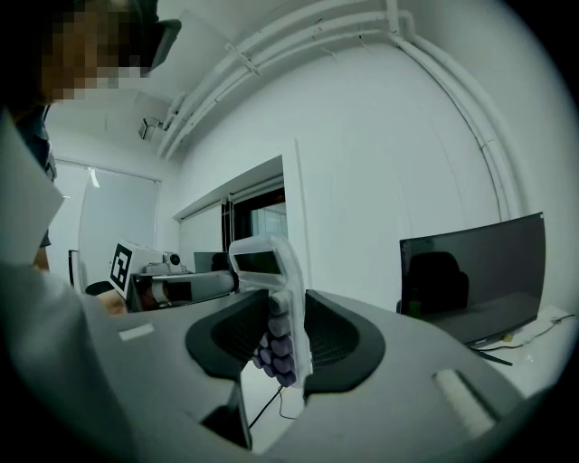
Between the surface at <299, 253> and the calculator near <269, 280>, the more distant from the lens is the surface at <299, 253>.
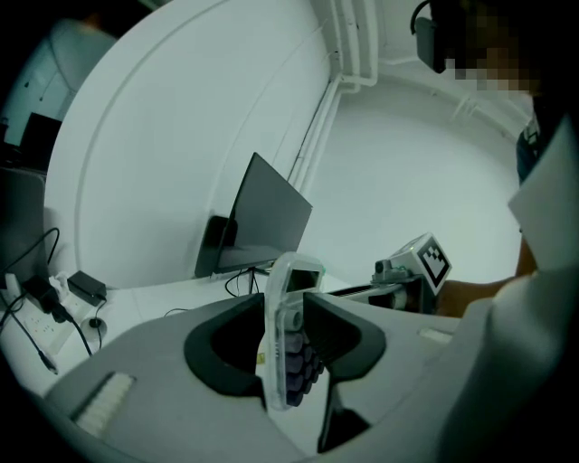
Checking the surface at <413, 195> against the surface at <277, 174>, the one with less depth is the surface at <277, 174>.
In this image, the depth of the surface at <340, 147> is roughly 120.6 centimetres.
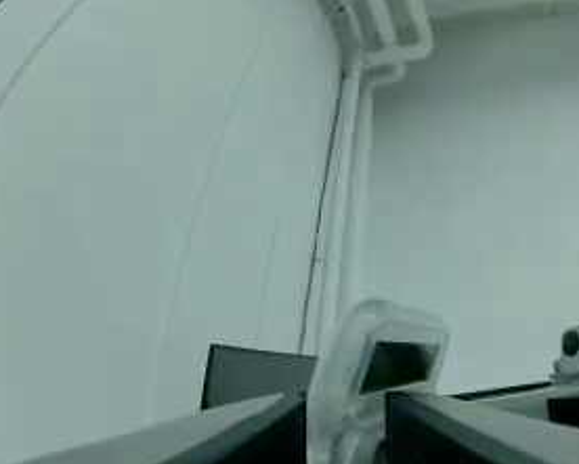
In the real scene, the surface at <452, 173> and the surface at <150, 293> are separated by 136.6 centimetres, point to point.
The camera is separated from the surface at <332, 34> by 149.3 centimetres.
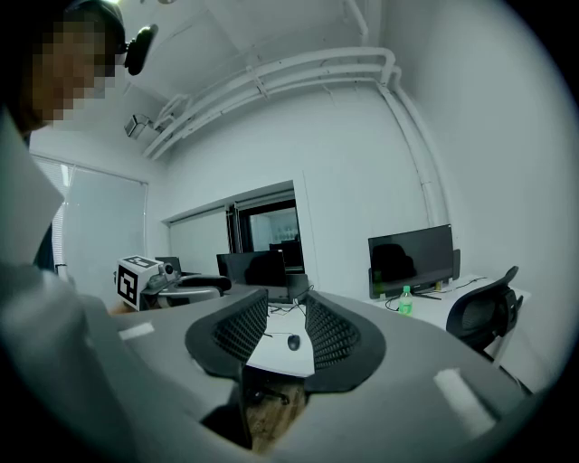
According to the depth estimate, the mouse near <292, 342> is 55.3 centimetres from the camera.
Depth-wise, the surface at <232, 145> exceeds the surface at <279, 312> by 47.3 centimetres.
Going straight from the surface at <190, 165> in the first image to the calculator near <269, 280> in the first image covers 233.7 centimetres.
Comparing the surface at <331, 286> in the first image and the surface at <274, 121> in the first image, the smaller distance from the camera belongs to the surface at <331, 286> in the first image.
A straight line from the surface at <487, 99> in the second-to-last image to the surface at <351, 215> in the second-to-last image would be 104.9 centimetres long.
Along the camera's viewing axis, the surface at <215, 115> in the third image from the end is 37.2 centimetres out.
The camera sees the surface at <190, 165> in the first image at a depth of 165.5 centimetres.
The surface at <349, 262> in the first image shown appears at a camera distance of 58.3 centimetres.
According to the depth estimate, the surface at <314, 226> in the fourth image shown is 109.0 centimetres from the camera.
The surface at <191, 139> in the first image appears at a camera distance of 190.2 centimetres.
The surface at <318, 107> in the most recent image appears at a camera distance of 113.4 centimetres.
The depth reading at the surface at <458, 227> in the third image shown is 126.3 centimetres.
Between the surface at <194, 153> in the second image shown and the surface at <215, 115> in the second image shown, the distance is 16.7 centimetres.
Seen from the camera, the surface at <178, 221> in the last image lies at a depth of 176.1 centimetres.
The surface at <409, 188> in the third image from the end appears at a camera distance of 100.0 centimetres.
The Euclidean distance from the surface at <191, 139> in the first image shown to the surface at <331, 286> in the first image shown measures 302.7 centimetres.
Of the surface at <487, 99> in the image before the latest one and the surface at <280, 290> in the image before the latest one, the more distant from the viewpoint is the surface at <487, 99> in the image before the latest one.
